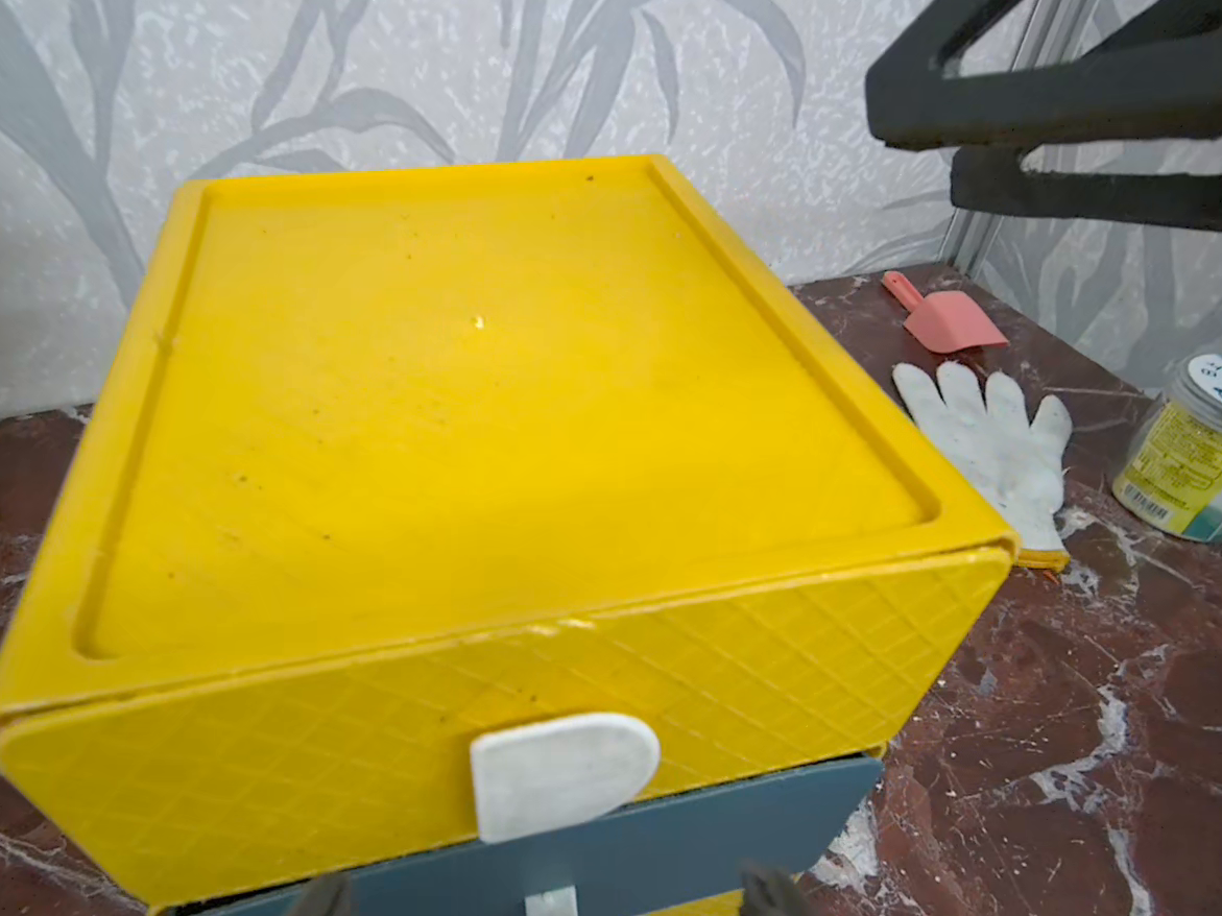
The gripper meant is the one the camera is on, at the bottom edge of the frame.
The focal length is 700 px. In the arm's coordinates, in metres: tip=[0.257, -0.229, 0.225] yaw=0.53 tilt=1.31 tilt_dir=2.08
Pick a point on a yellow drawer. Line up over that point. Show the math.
Yellow drawer: pixel (492, 467)
Going straight down, the gripper lands: below the image
Error right in the image: about -0.012 m
Error up in the image: about 0.083 m
Image right, in the arm's axes = (cos(yaw), sin(yaw)) = (cos(0.53), sin(0.53)) = (0.863, 0.506)
Image up, in the arm's axes = (-sin(yaw), cos(yaw)) = (-0.506, 0.863)
Move = error right * image right + error up * image up = -0.012 * (0.863, 0.506) + 0.083 * (-0.506, 0.863) = (-0.052, 0.066) m
New position = tip + move = (0.257, -0.229) + (-0.052, 0.066) = (0.205, -0.163) m
Length of the move = sqrt((-0.052)^2 + 0.066^2) = 0.084 m
Lined up already (within 0.02 m)? 0.084 >= 0.02, so no
